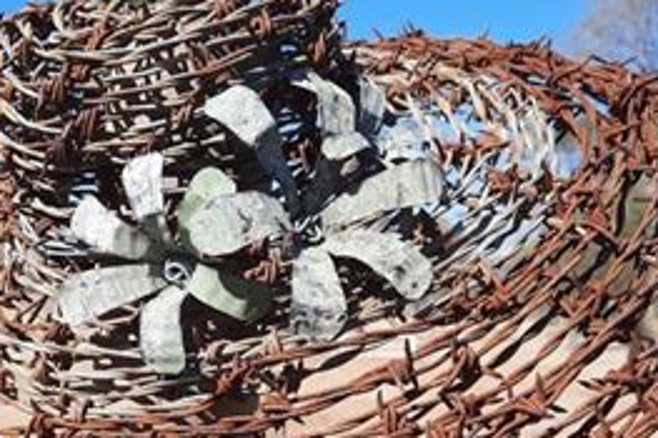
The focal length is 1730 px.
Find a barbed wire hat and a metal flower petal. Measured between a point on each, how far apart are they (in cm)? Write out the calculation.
Barbed wire hat: pixel (266, 349), depth ≈ 85.4 cm
Metal flower petal: pixel (386, 193), depth ≈ 90.1 cm
Gap in the image plane ≈ 10.2 cm
Depth gap = 90.1 − 85.4 = 4.7 cm
Distance = √(gap in the image plane² + depth gap²) = √(10.2² + 4.7²) = 11.2 cm
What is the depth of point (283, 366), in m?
0.847
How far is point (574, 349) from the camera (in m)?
0.842
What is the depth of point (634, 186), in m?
0.933
